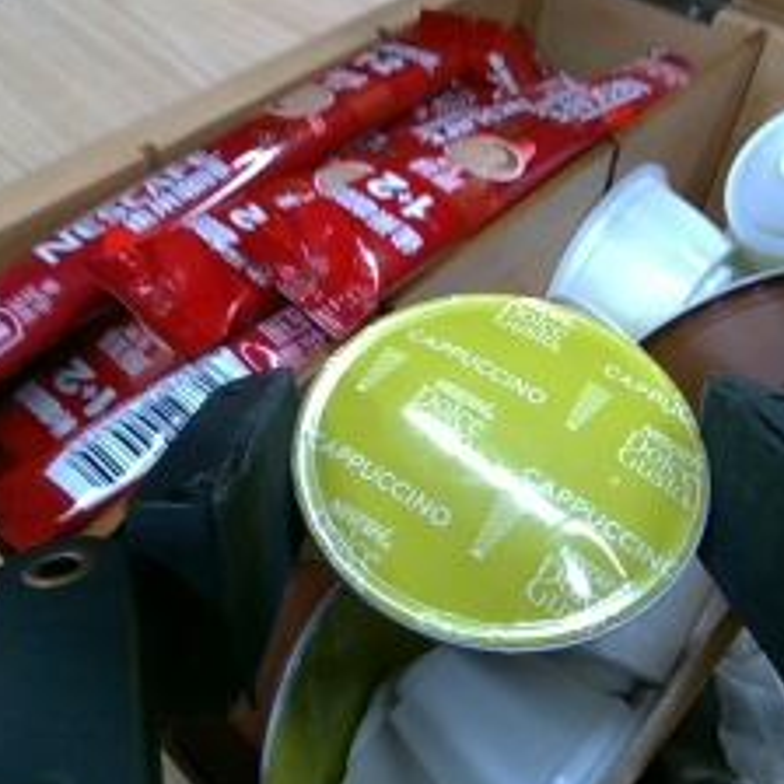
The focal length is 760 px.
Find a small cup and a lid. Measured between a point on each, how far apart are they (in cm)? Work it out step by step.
Small cup: pixel (754, 334), depth ≈ 14.9 cm
Lid: pixel (502, 477), depth ≈ 8.3 cm
Offset in the image plane ≈ 5.9 cm
Depth offset = 14.9 - 8.3 = 6.6 cm
Distance = √(offset in the image plane² + depth offset²) = √(5.9² + 6.6²) = 8.9 cm
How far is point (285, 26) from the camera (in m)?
0.34
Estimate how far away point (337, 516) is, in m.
0.08
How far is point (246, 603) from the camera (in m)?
0.07
